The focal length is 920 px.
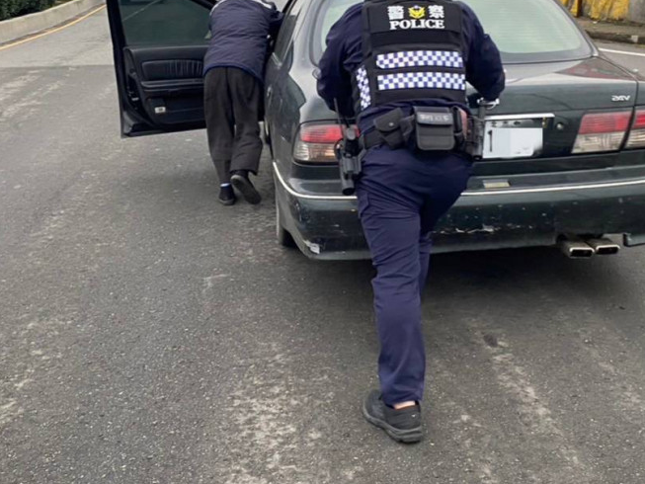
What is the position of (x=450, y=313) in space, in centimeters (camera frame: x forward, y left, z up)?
(424, -59, -33)

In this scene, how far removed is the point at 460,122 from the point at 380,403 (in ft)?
3.39

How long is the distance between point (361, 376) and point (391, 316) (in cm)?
58

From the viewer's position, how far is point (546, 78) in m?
4.07

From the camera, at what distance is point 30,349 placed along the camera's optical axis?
157 inches

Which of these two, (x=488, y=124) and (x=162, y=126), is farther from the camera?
(x=162, y=126)

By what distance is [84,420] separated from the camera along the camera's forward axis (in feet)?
11.1

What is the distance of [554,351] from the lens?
3821 millimetres

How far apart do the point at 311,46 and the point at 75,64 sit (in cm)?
1079

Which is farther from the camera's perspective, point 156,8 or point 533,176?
point 156,8

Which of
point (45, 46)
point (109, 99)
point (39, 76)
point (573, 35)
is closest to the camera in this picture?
point (573, 35)

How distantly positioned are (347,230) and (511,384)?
36.9 inches

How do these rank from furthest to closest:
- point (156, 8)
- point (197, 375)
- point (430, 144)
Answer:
point (156, 8), point (197, 375), point (430, 144)

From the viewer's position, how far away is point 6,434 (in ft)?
10.9

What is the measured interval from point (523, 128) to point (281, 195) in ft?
3.88

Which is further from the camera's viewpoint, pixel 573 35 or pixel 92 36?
pixel 92 36

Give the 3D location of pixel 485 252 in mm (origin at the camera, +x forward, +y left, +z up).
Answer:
(5044, -892, -55)

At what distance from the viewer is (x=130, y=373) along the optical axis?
3.72 m

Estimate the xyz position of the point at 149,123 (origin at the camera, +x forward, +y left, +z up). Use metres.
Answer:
(6.64, 1.25, 0.86)

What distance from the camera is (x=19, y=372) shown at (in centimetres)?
378

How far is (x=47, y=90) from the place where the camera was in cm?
1172

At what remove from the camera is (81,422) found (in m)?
3.37

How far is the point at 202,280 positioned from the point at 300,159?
3.45 ft
